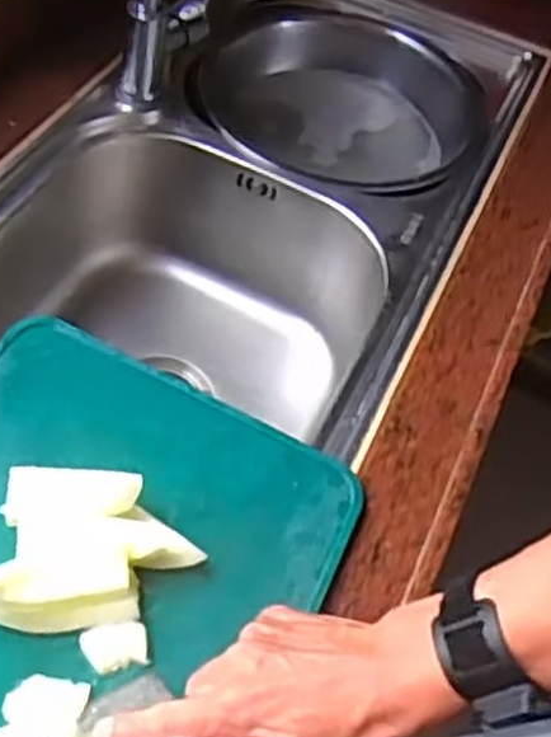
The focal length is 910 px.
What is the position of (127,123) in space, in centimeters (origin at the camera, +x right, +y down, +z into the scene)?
(-15.4, -25.5, 91.3)

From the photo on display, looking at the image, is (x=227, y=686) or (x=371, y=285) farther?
(x=371, y=285)

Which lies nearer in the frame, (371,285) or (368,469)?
(368,469)

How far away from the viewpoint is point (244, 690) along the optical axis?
511 millimetres

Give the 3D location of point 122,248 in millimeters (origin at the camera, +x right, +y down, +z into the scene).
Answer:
(-175, -138, 1021)

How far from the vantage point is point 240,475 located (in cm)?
67.4

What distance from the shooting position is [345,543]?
664 mm

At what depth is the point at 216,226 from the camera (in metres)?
1.00

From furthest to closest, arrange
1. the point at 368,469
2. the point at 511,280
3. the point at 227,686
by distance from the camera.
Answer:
the point at 511,280, the point at 368,469, the point at 227,686

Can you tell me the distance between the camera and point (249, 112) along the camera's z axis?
1.09 metres

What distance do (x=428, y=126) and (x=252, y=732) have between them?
78.7 centimetres

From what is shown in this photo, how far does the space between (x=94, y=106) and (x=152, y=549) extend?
1.625 ft

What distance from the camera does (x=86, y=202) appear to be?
984 mm

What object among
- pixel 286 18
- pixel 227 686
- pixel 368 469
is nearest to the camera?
pixel 227 686

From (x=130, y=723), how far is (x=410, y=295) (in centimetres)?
45.0

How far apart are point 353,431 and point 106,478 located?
207mm

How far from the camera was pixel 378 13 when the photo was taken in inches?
43.01

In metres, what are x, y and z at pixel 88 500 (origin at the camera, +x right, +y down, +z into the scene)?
(-0.125, 0.083, 0.616)

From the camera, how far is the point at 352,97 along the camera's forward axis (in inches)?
43.73

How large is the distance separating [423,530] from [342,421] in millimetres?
108

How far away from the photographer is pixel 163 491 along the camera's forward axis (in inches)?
25.93

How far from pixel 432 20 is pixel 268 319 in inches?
16.54
